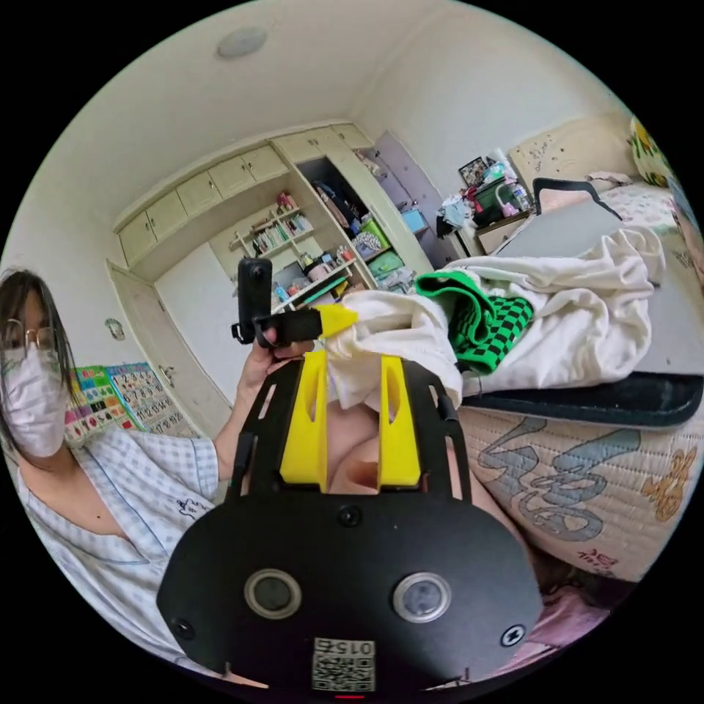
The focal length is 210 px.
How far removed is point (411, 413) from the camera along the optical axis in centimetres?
7.9

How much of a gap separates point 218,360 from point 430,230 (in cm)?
320.0

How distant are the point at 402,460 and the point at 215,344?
273.0 cm

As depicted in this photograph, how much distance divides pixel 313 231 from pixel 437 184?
163.6 cm

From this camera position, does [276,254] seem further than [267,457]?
Yes

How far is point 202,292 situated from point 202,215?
3.050 ft

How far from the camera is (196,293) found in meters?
2.047

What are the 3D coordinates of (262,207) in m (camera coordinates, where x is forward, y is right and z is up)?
(2.100, -1.173, 1.911)

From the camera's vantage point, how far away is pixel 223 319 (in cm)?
220.5

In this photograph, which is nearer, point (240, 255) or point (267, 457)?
point (267, 457)

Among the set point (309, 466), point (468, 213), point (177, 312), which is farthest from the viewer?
point (177, 312)

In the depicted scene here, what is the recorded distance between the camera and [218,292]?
2151 millimetres

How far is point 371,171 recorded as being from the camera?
206.9 cm

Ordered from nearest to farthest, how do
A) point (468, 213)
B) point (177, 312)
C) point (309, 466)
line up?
point (309, 466)
point (468, 213)
point (177, 312)

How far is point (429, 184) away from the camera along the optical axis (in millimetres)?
1904

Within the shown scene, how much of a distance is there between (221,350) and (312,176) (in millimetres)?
2399

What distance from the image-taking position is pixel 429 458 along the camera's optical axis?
63 mm

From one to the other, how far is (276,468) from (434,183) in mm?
2939

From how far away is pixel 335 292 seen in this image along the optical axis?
2353mm

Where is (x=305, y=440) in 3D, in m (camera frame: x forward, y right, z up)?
(0.070, -0.017, -0.030)

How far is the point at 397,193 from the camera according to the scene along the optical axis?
2310 millimetres

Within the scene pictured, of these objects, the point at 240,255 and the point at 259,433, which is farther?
the point at 240,255

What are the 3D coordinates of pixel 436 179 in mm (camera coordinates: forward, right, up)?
(1785, 975, 2092)
